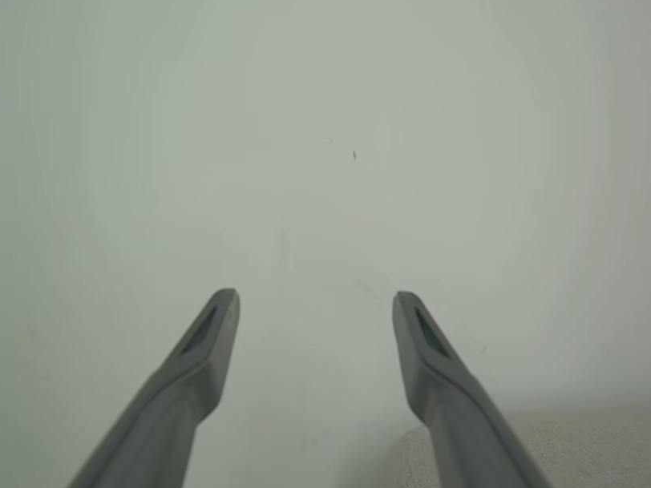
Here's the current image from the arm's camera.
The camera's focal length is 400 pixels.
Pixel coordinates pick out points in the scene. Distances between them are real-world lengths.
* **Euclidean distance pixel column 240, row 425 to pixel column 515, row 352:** 400 millimetres
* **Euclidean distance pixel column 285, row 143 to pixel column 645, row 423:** 467 millimetres
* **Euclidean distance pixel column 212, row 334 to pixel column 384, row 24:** 439 millimetres
